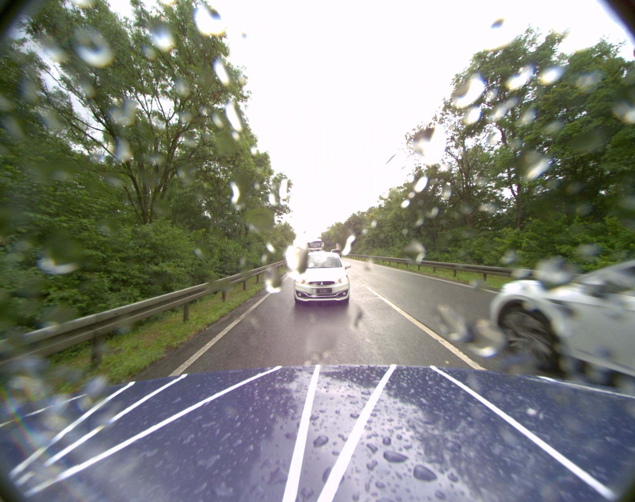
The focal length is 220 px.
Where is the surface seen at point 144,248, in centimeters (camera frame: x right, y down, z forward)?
(-523, -16, 670)

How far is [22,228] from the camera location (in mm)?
4339

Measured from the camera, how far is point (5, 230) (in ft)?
14.2

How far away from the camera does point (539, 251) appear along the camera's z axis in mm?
10422

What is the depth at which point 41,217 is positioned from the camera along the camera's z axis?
4.54 m

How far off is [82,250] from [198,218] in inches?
486

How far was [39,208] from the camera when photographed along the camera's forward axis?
14.7ft

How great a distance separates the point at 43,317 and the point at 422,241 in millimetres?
21833

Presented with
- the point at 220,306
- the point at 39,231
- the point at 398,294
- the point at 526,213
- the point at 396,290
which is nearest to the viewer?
the point at 39,231

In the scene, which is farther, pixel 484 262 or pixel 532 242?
pixel 484 262

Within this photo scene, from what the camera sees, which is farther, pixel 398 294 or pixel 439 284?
pixel 439 284

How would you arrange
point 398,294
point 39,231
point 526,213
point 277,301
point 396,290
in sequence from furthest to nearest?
1. point 526,213
2. point 396,290
3. point 398,294
4. point 277,301
5. point 39,231

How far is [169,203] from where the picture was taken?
15.6m

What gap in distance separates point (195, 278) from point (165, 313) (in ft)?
15.9

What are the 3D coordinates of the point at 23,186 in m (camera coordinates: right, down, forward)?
(-5.96, -1.34, 4.50)

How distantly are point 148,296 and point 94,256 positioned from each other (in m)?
1.61

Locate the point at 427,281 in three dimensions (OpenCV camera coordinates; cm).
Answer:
(560, 141, 1144)

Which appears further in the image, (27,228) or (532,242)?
(532,242)

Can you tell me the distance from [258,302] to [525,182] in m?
11.3

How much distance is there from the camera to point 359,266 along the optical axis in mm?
21218

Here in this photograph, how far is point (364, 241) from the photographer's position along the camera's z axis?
1705 inches

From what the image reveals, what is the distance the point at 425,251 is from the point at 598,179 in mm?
11064

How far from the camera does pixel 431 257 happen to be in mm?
19525
